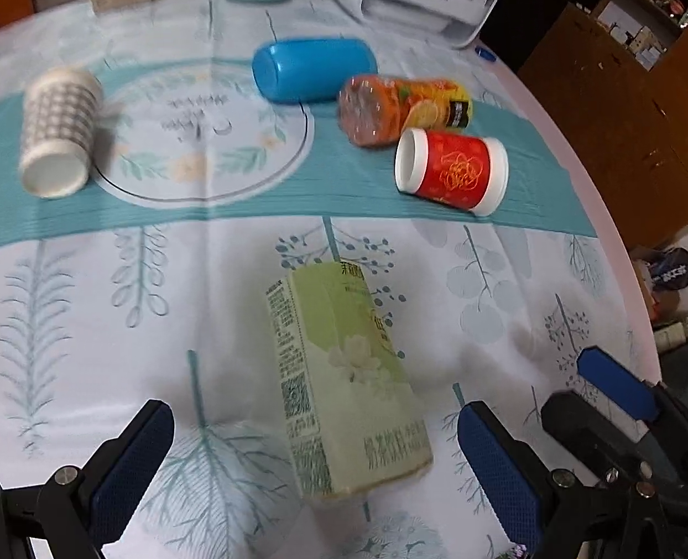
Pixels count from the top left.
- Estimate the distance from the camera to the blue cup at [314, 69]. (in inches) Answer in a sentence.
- The distance from the camera to the blue cup at [314, 69] is 10.1 inches.
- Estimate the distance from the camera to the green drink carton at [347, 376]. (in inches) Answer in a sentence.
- The distance from the camera to the green drink carton at [347, 376] is 5.2 inches.
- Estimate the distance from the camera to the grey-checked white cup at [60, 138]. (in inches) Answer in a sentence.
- The distance from the camera to the grey-checked white cup at [60, 138] is 5.8 inches.
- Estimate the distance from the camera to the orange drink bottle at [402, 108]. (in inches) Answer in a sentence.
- The distance from the camera to the orange drink bottle at [402, 108] is 9.8 inches.
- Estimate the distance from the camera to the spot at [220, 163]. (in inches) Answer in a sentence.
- The distance from the camera to the spot at [220, 163] is 9.2 inches.
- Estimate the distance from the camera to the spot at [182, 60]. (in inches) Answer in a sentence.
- The distance from the camera to the spot at [182, 60] is 11.1 inches.
